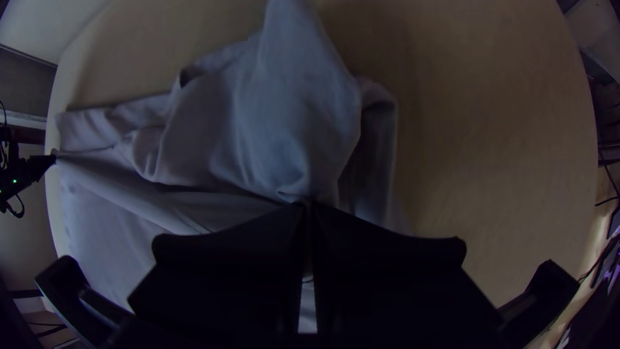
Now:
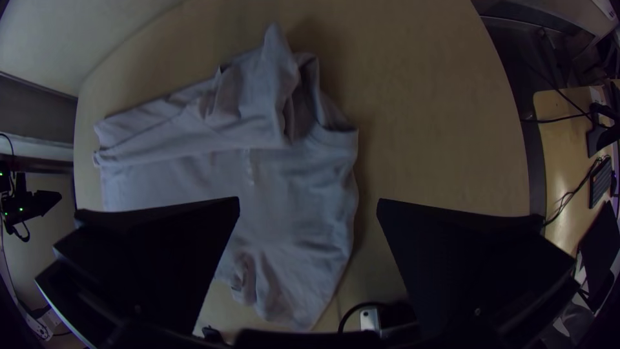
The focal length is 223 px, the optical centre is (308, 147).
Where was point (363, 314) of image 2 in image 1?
out of view
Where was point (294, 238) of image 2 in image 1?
out of view
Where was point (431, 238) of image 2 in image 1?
on the gripper
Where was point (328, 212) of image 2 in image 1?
out of view
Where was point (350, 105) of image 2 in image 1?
[429, 214]
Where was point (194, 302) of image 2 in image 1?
on the gripper
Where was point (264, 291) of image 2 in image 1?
out of view
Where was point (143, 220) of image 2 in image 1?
on the gripper
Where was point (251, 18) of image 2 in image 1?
out of view
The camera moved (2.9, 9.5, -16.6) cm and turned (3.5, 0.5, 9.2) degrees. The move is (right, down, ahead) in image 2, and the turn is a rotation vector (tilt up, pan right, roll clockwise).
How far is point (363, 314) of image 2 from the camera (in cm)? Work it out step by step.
Same point in image 1: out of view, so can't triangulate
Depth ≈ 25.6 cm
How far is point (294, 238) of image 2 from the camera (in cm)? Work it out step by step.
Same point in image 1: out of view, so can't triangulate
Depth ≈ 28.4 cm
